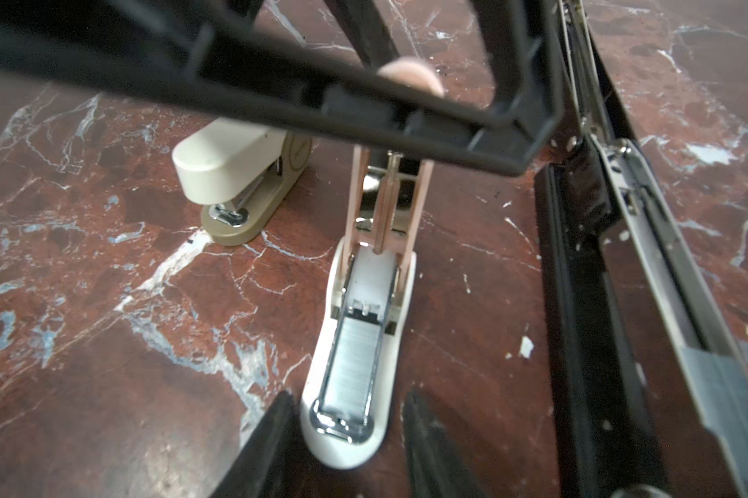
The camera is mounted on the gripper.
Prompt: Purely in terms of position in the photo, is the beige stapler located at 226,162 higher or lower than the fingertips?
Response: higher

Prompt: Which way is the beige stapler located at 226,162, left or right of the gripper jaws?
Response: left

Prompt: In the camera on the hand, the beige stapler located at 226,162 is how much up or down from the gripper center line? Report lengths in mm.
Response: up 61

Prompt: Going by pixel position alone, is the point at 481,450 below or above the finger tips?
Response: below

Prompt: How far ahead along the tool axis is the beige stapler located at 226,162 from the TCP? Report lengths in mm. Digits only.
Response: 45

